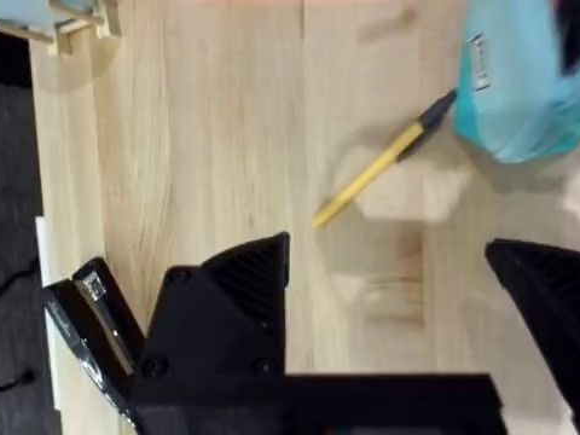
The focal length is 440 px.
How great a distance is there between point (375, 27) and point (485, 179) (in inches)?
5.54

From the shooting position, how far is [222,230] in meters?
0.403

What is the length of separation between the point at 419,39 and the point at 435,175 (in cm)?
10.1

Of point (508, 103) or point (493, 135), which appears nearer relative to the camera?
point (508, 103)

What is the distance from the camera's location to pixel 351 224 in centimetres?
35.6

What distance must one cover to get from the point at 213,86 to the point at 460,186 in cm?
22.7

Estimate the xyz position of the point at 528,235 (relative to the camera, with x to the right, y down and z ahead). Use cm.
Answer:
(16.6, 1.2, 30.7)

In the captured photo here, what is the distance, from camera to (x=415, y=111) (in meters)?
0.330

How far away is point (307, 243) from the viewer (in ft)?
1.218

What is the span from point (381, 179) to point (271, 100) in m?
0.115

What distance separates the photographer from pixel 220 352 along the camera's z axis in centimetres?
11.6

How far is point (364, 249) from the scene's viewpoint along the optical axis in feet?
1.157

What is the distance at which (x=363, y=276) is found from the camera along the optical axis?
35.5cm

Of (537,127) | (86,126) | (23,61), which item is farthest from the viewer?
(23,61)

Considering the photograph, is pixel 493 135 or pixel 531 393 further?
pixel 531 393

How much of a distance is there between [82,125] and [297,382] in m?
0.440

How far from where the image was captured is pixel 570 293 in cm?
15.8

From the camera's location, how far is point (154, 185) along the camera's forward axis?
1.406 ft

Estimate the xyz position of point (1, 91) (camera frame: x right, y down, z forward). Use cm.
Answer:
(-116.3, -50.9, 178.0)

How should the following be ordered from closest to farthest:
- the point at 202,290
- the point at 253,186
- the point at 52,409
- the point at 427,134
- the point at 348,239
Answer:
the point at 202,290 < the point at 427,134 < the point at 348,239 < the point at 253,186 < the point at 52,409

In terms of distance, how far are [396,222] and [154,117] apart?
0.248 m

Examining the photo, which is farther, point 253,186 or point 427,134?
point 253,186

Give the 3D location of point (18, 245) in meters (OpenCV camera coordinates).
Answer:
(-1.124, 0.118, 1.822)
